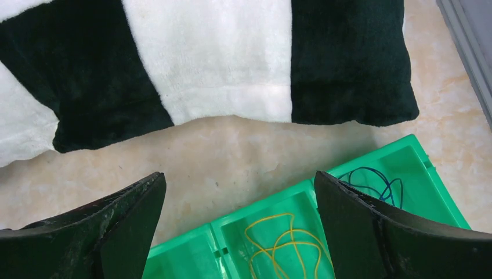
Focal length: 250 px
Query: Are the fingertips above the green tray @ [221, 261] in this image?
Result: Yes.
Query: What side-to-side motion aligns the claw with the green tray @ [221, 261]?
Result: Around 2.3 cm to the left.
